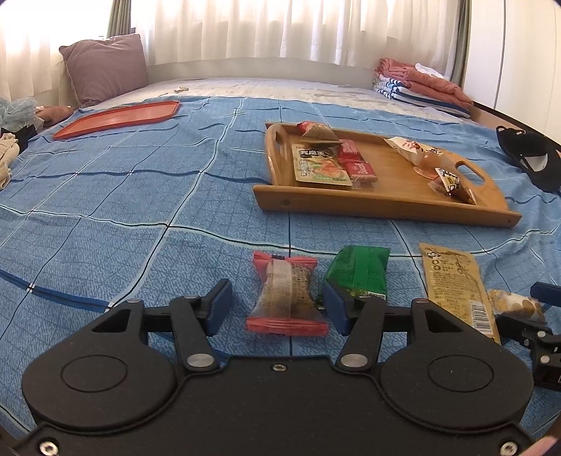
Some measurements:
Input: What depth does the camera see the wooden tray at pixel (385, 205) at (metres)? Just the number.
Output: 0.253
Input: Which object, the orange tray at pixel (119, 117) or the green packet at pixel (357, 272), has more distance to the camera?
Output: orange tray
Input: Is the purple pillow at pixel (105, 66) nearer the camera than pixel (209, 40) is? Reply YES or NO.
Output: YES.
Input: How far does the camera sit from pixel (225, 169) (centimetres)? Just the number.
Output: 32.0
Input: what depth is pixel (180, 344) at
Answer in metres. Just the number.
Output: 0.066
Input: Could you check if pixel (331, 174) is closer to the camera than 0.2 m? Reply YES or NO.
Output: NO.
